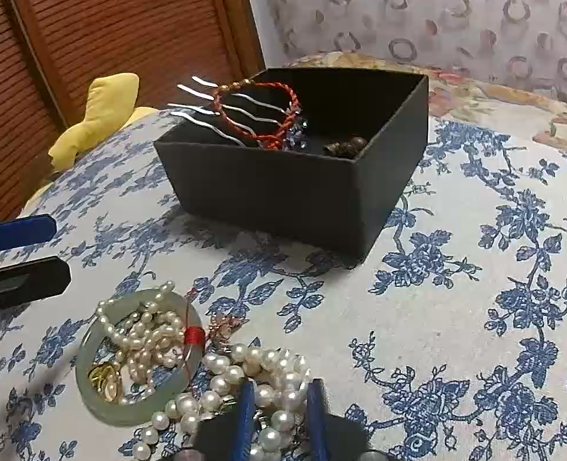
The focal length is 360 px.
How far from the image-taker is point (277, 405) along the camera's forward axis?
11.5 centimetres

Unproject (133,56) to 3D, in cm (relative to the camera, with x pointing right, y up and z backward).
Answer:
(-43.0, 53.5, -91.5)

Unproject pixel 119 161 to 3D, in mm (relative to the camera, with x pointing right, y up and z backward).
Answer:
(-172, 79, -352)

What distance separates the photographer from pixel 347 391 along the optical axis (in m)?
0.126

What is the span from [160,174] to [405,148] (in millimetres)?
203

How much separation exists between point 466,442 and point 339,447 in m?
0.059

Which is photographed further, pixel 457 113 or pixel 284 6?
pixel 284 6

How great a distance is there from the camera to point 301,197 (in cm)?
16.8

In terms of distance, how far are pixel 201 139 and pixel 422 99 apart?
14.1cm

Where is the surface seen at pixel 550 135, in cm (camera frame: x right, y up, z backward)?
(74.4, 31.3, -79.4)

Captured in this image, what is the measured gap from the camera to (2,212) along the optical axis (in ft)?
2.304

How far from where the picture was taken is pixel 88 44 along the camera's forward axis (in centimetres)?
77.8

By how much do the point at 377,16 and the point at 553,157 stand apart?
6.329 ft

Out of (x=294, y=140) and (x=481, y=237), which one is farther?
(x=294, y=140)

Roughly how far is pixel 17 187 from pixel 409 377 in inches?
37.79

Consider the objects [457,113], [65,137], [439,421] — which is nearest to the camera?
[439,421]

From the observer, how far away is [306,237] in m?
0.186

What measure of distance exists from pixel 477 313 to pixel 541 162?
15.9 cm

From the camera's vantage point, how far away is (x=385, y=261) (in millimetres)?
172

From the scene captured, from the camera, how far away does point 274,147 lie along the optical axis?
227mm

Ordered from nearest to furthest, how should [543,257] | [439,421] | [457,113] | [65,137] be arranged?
[439,421]
[543,257]
[65,137]
[457,113]

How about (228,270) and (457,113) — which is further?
(457,113)

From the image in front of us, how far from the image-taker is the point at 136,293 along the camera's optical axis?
18.0 centimetres
